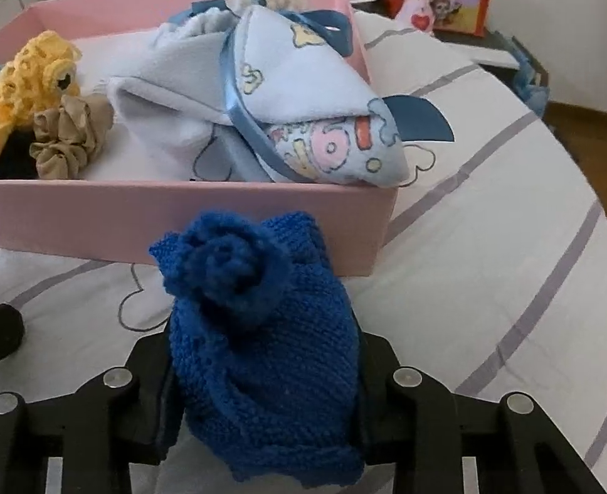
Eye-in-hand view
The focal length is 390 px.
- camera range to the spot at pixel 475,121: 218 millimeters.
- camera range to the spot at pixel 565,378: 126 millimeters.
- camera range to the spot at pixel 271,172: 142 millimeters.
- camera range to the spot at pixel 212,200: 119 millimeters.
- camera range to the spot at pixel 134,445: 64 millimeters.
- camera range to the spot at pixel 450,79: 247 millimeters.
